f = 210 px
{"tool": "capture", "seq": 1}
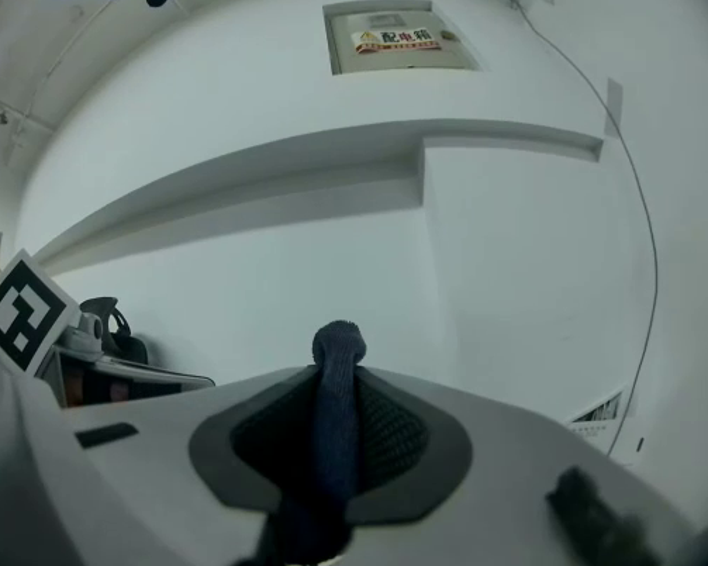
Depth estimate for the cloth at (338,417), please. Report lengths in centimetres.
9 cm.
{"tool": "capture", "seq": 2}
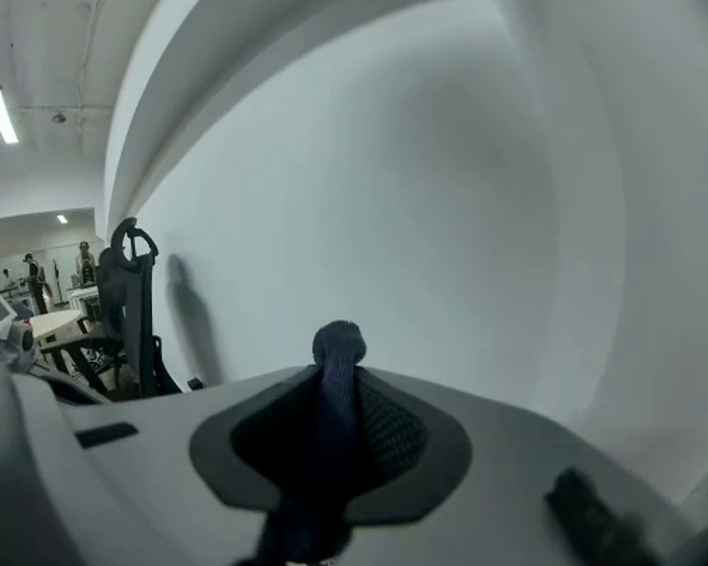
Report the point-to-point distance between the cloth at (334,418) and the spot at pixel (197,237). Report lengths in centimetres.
66 cm.
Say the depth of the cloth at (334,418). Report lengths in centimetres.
9 cm.
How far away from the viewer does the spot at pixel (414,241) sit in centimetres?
26 cm.
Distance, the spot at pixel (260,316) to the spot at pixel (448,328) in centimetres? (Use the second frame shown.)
37 cm.
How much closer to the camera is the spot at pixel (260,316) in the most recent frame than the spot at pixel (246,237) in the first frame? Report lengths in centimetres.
13 cm.
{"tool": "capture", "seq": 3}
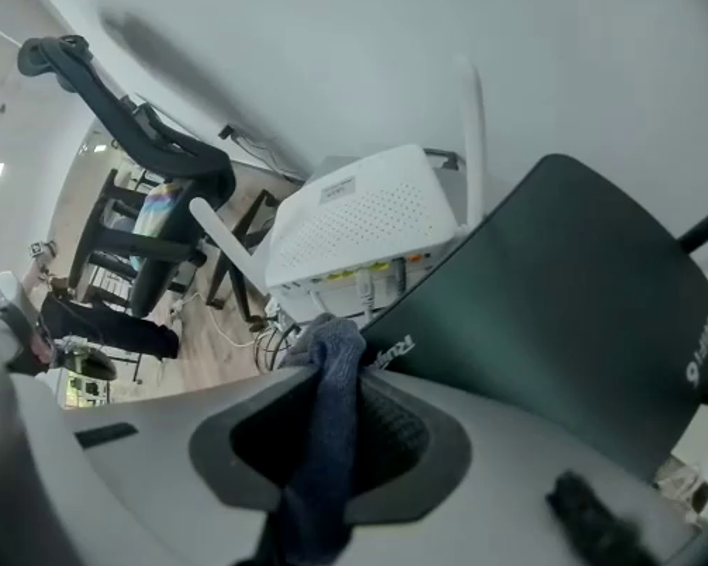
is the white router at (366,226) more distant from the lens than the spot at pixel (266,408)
Yes.
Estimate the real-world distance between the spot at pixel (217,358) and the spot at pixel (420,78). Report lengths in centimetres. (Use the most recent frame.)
124 cm.
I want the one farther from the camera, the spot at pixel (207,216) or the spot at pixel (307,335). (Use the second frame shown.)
The spot at pixel (207,216).
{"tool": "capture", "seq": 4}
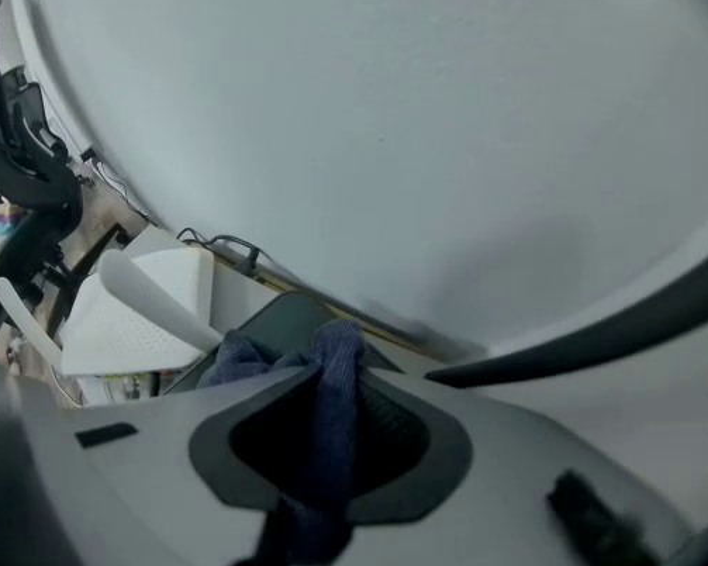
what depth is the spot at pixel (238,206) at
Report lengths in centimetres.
20 cm.
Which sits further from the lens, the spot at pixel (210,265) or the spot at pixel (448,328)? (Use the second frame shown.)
The spot at pixel (210,265).
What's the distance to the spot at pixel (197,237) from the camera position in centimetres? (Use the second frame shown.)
52 cm.
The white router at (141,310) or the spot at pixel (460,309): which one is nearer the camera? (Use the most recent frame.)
The white router at (141,310).
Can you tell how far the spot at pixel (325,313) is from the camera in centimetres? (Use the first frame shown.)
57 cm.
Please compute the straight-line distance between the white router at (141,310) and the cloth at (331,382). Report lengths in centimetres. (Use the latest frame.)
9 cm.
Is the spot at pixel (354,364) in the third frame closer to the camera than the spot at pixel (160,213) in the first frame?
Yes.
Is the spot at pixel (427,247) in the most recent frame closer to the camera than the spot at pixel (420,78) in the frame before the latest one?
Yes.
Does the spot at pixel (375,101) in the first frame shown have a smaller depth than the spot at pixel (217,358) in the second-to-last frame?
Yes.
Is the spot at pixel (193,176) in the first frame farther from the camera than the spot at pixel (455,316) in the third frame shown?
Yes.
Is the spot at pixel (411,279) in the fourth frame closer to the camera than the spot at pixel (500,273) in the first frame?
Yes.
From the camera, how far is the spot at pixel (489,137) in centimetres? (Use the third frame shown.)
17 cm.
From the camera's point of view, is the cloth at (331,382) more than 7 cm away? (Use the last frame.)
Yes.
